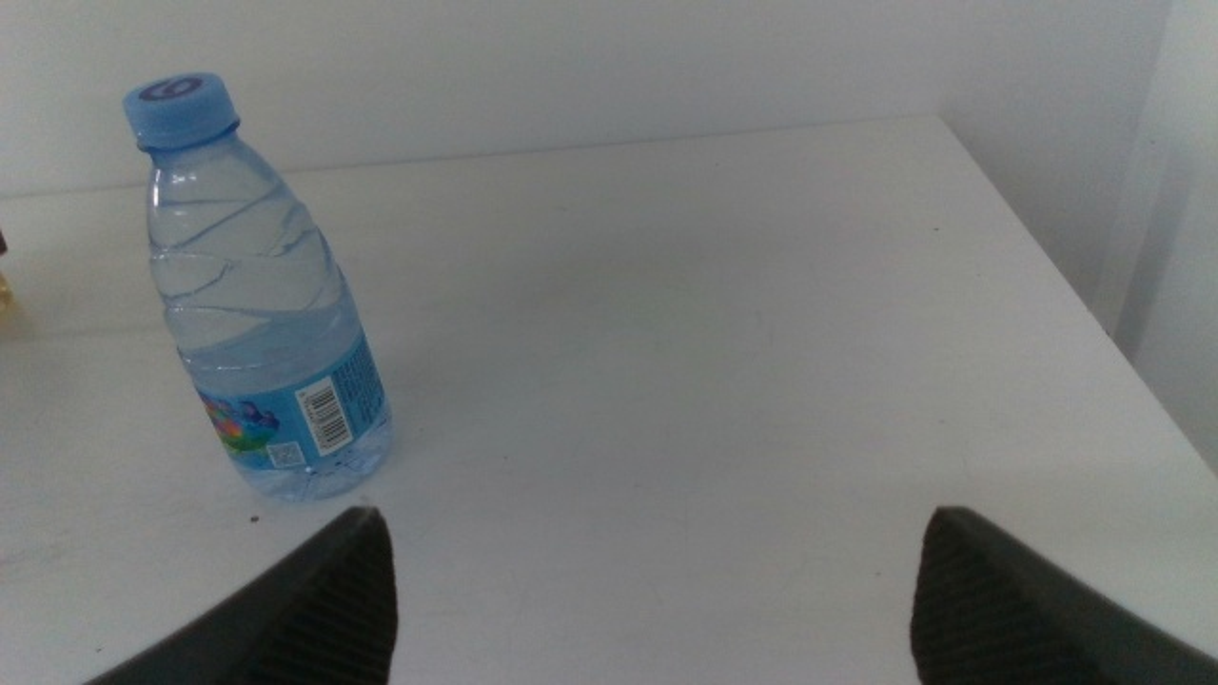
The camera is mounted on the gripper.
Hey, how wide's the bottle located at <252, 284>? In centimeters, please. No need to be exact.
6
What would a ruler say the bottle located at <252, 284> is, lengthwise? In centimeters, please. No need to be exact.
16
